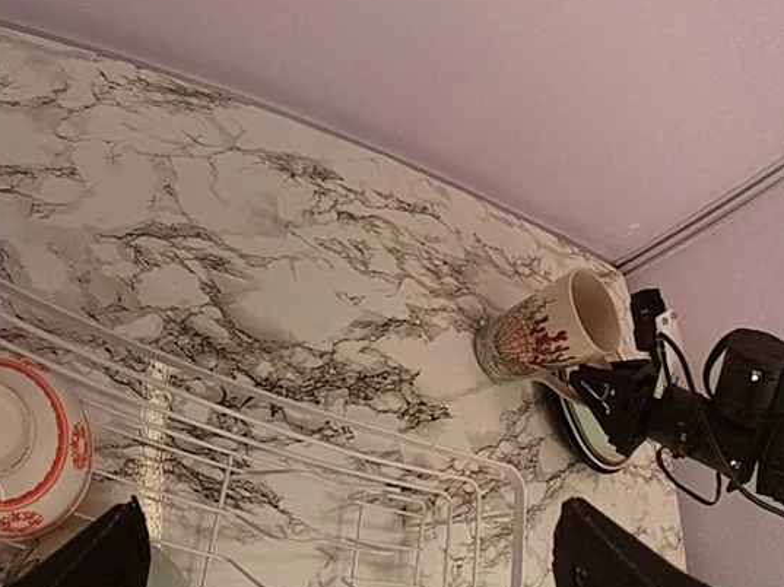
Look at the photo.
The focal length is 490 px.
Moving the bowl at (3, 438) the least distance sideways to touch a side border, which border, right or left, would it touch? Left.
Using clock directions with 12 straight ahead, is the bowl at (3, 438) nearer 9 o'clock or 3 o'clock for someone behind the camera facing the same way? 9 o'clock.
